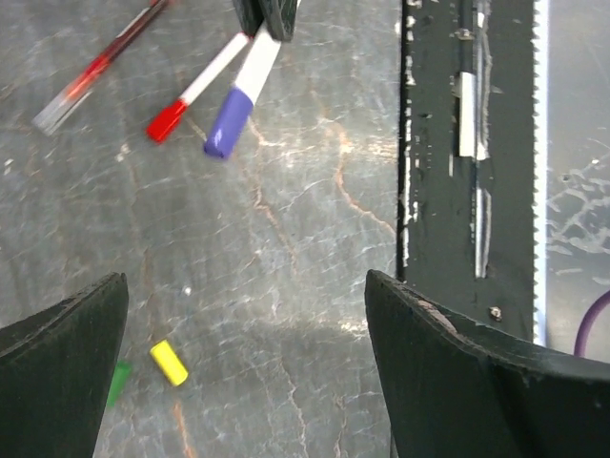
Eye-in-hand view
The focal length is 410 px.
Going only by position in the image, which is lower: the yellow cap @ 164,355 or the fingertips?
the yellow cap @ 164,355
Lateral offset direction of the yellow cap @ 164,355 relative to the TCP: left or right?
left
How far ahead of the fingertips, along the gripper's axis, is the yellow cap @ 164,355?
3 cm
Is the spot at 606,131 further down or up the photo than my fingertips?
up
